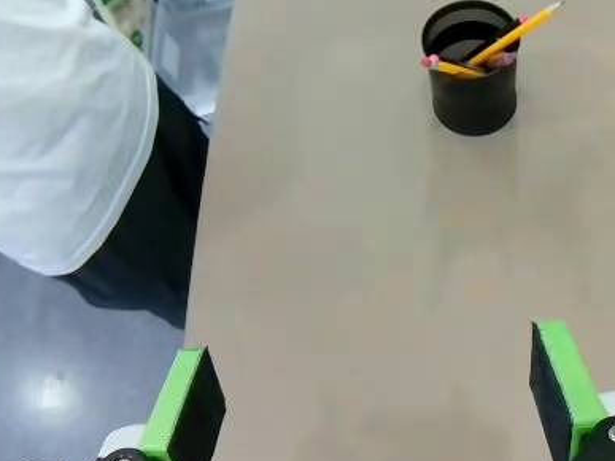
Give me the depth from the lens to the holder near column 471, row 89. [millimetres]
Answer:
451 mm
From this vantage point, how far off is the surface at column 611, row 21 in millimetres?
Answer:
512 mm
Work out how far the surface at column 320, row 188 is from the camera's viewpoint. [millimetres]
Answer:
547 mm
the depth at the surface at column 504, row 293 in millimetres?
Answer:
465 mm
